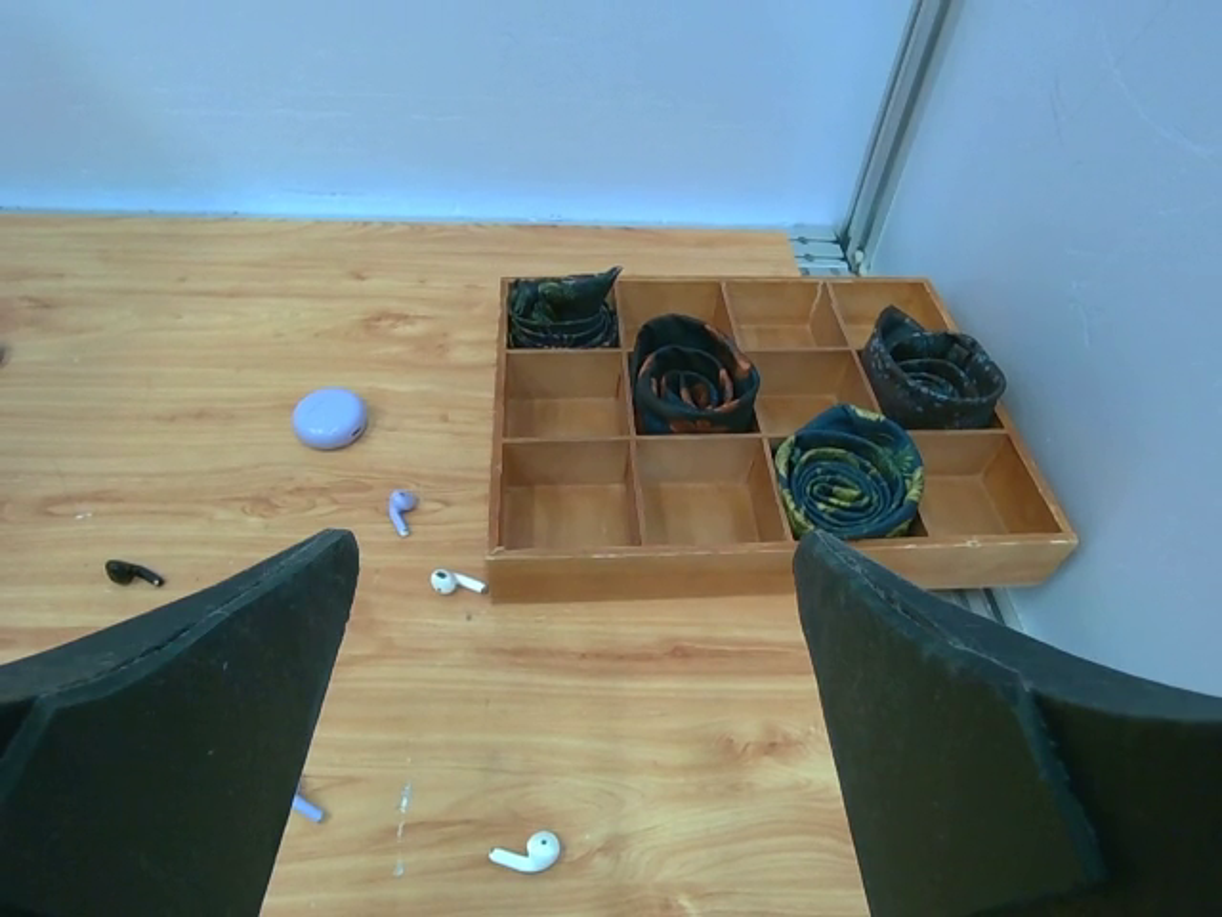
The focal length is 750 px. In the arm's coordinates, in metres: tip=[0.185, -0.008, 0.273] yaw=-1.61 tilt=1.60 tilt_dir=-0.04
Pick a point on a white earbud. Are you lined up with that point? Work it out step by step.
White earbud: at (541, 858)
Going straight down, the gripper lands at: (565, 878)
Error right in the image ≈ -0.011 m
Error up in the image ≈ 0.007 m
Image right, in the arm's axes = (cos(yaw), sin(yaw)) = (cos(-1.61), sin(-1.61)) = (-0.039, -0.999)
Image up, in the arm's axes = (-sin(yaw), cos(yaw)) = (0.999, -0.039)
Move = error right * image right + error up * image up = -0.011 * (-0.039, -0.999) + 0.007 * (0.999, -0.039) = (0.007, 0.011) m
New position = tip + move = (0.185, -0.008) + (0.007, 0.011) = (0.192, 0.003) m
Length of the move = sqrt(0.007^2 + 0.011^2) = 0.013 m
Lined up (within 0.02 m)? 0.013 < 0.02, so yes
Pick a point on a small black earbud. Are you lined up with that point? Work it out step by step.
Small black earbud: at (121, 572)
Going straight down, the gripper lands at: (565, 878)
Error right in the image ≈ -0.269 m
Error up in the image ≈ 0.156 m
Image right, in the arm's axes = (cos(yaw), sin(yaw)) = (cos(-1.61), sin(-1.61)) = (-0.039, -0.999)
Image up, in the arm's axes = (-sin(yaw), cos(yaw)) = (0.999, -0.039)
Move = error right * image right + error up * image up = -0.269 * (-0.039, -0.999) + 0.156 * (0.999, -0.039) = (0.166, 0.263) m
New position = tip + move = (0.185, -0.008) + (0.166, 0.263) = (0.351, 0.255) m
Length of the move = sqrt(0.166^2 + 0.263^2) = 0.311 m
Lined up (within 0.02 m)? 0.311 >= 0.02, so no
